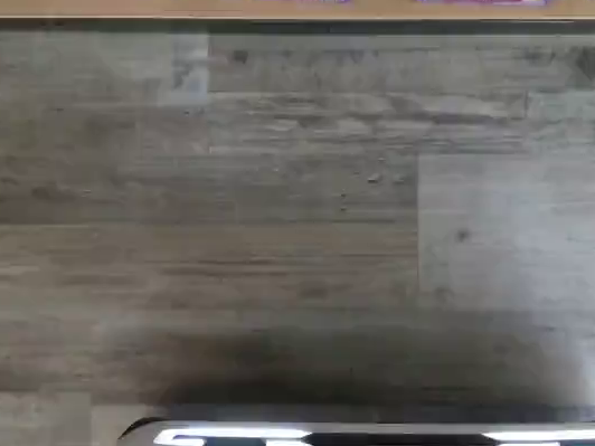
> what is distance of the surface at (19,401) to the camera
~31.6 in.
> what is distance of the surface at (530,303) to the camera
~30.8 in.
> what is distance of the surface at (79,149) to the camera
~31.6 in.
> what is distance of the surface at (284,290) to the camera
~31.1 in.
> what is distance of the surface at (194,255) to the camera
~31.3 in.
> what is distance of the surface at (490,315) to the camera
~30.8 in.
